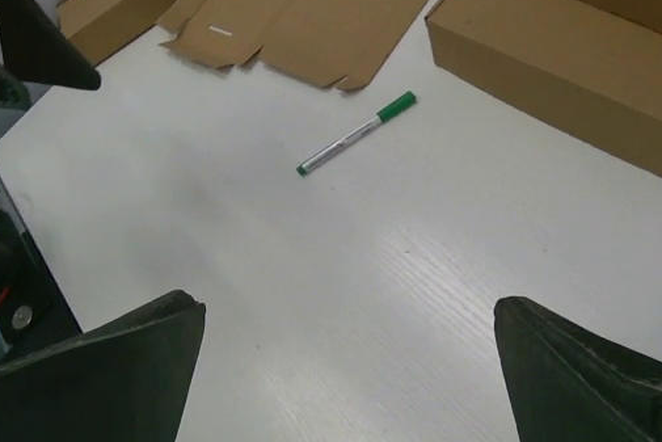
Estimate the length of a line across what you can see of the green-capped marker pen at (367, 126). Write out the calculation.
Real size ≈ 14.1 cm
Edges: (298, 173), (414, 95)
Size in pixels = sqrt((414 - 298)^2 + (173 - 95)^2) = 140 px
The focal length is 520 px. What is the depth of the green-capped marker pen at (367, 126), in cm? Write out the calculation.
Distance = focal length * real size / size in pixels = 520 * 14.1 / 140 = 52.4 cm
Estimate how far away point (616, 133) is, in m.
0.409
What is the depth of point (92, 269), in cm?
59.3
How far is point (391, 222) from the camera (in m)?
0.480
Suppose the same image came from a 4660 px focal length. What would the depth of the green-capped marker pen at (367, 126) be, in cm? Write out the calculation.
Distance = focal length * real size / size in pixels = 4660 * 14.1 / 140 = 469.3 cm
